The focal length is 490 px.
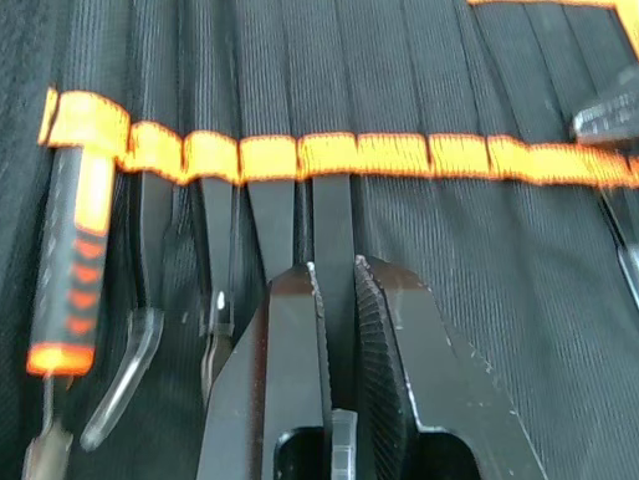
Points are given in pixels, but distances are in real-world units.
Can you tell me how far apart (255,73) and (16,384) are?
78 millimetres

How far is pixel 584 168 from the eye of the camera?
0.12 m

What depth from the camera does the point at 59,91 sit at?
0.284 ft

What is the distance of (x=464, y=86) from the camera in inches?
4.80

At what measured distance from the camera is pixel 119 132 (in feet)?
0.30

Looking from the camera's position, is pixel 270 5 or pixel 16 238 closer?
pixel 16 238

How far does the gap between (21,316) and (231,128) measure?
0.181ft

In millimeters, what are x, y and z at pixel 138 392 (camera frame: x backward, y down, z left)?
(-87, 27, 33)

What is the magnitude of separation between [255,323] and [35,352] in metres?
0.04

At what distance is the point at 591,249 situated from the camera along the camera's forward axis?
11.8cm

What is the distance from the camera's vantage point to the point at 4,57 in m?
0.08

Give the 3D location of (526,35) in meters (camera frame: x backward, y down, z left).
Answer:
(-0.139, -0.058, -0.059)

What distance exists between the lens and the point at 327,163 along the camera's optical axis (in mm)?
107

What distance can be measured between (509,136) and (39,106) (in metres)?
0.10

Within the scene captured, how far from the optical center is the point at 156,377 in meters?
0.09

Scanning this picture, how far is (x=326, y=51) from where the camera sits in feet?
0.39

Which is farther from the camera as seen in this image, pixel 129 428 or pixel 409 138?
pixel 409 138

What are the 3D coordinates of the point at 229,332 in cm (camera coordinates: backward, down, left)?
(-9.5, 1.8, 1.8)

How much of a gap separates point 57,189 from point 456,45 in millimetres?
100
